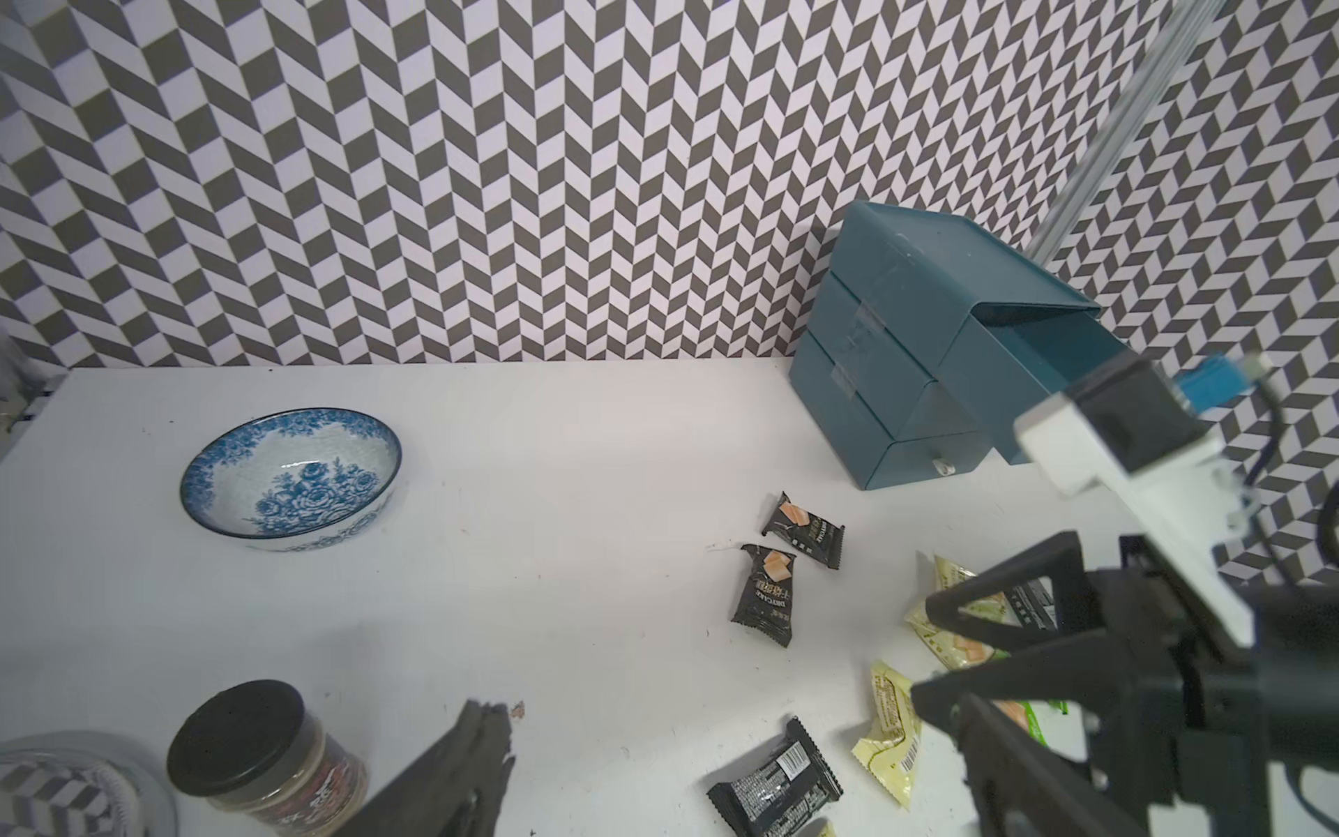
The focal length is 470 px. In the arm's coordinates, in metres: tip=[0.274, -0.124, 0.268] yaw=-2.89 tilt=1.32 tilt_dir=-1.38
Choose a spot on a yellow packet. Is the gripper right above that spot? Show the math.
Yellow packet: pixel (886, 751)
Going straight down, the gripper lands: below the picture
Offset right in the picture ≈ 0.195 m
Offset up in the picture ≈ 0.079 m
Picture right, in the arm's axes = (cos(yaw), sin(yaw)) = (cos(-2.89), sin(-2.89)) = (-0.969, -0.249)
Picture up, in the arm's axes = (-sin(yaw), cos(yaw)) = (0.249, -0.969)
Move = offset right × picture right + offset up × picture up = 0.195 × (-0.969, -0.249) + 0.079 × (0.249, -0.969) = (-0.169, -0.125) m
Target = tip + move = (0.274, -0.124) + (-0.169, -0.125) = (0.105, -0.249) m
Distance to move = √((-0.169)² + (-0.125)²) = 0.210 m
Lined up (within 0.02 m)? 0.210 ≥ 0.02, so no
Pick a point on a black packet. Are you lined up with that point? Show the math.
Black packet: pixel (802, 527)
Going straight down, the gripper lands: below the picture
Offset right in the picture ≈ 0.162 m
Offset up in the picture ≈ 0.266 m
Picture right, in the arm's axes = (cos(yaw), sin(yaw)) = (cos(-2.89), sin(-2.89)) = (-0.969, -0.249)
Picture up, in the arm's axes = (-sin(yaw), cos(yaw)) = (0.249, -0.969)
Move = offset right × picture right + offset up × picture up = 0.162 × (-0.969, -0.249) + 0.266 × (0.249, -0.969) = (-0.091, -0.298) m
Target = tip + move = (0.274, -0.124) + (-0.091, -0.298) = (0.183, -0.422) m
Distance to move = √((-0.091)² + (-0.298)²) = 0.312 m
Lined up (within 0.02 m)? 0.312 ≥ 0.02, so no
